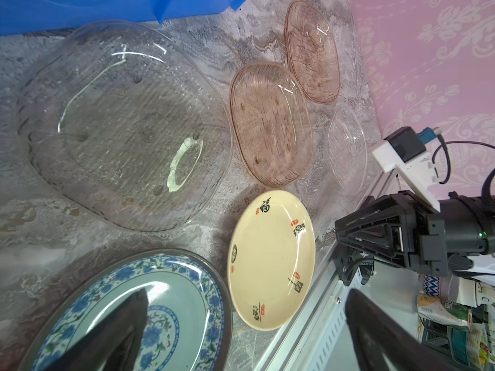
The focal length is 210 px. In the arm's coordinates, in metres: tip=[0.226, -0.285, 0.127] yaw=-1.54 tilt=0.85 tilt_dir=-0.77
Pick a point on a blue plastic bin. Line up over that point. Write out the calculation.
Blue plastic bin: at (18, 17)
Going straight down, the gripper lands at: (165, 257)
Gap right in the image ≈ -0.092 m
Gap up in the image ≈ 0.145 m
Image right, in the arm's axes = (cos(yaw), sin(yaw)) = (cos(-1.54), sin(-1.54)) = (0.031, -1.000)
Image up, in the arm's axes = (-sin(yaw), cos(yaw)) = (1.000, 0.031)
Move = gap right × image right + gap up × image up = -0.092 × (0.031, -1.000) + 0.145 × (1.000, 0.031) = (0.142, 0.096) m
Goal = tip + move = (0.226, -0.285) + (0.142, 0.096) = (0.368, -0.189) m
Distance to move = √(0.142² + 0.096²) = 0.171 m
Already lined up (within 0.02 m)? 0.171 ≥ 0.02, so no
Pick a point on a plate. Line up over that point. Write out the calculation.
Plate: at (272, 244)
Going straight down, the gripper lands at: (165, 257)
Gap right in the image ≈ 0.141 m
Gap up in the image ≈ -0.009 m (measured in the arm's xy plane; from this camera angle, the point appears above the landing spot)
Image right, in the arm's axes = (cos(yaw), sin(yaw)) = (cos(-1.54), sin(-1.54)) = (0.031, -1.000)
Image up, in the arm's axes = (-sin(yaw), cos(yaw)) = (1.000, 0.031)
Move = gap right × image right + gap up × image up = 0.141 × (0.031, -1.000) + (-0.009) × (1.000, 0.031) = (-0.005, -0.141) m
Goal = tip + move = (0.226, -0.285) + (-0.005, -0.141) = (0.221, -0.426) m
Distance to move = √((-0.005)² + (-0.141)²) = 0.141 m
Already lined up (within 0.02 m)? 0.141 ≥ 0.02, so no
